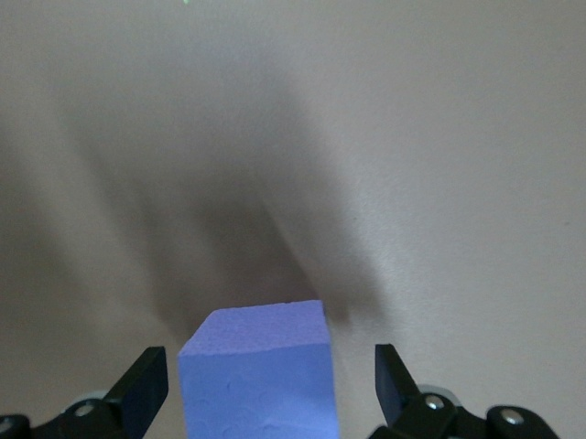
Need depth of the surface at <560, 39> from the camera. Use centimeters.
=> Roughly 18.1 cm
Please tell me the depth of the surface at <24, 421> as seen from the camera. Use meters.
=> Roughly 0.098 m
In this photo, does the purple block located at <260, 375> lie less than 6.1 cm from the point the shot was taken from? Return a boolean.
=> False
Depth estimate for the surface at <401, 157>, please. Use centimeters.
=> Roughly 18.2 cm
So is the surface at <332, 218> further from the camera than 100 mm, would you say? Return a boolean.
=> True
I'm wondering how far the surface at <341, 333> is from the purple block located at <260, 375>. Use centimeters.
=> Roughly 6.6 cm
